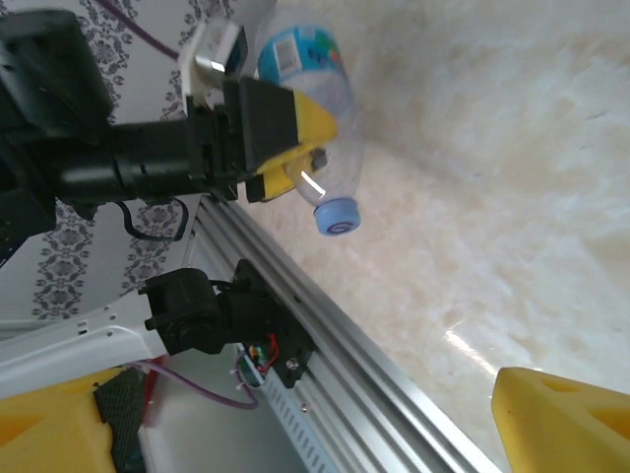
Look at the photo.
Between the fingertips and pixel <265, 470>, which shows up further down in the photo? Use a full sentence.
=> In the photo, pixel <265, 470> appears further down.
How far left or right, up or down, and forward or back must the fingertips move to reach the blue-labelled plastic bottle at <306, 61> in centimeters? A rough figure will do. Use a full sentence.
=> I can touch the blue-labelled plastic bottle at <306, 61> with my fingertips by moving 1 cm to the left, 7 cm up and 25 cm forward.
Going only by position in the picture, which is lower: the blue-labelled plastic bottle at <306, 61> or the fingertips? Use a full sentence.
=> The fingertips are lower in the picture.
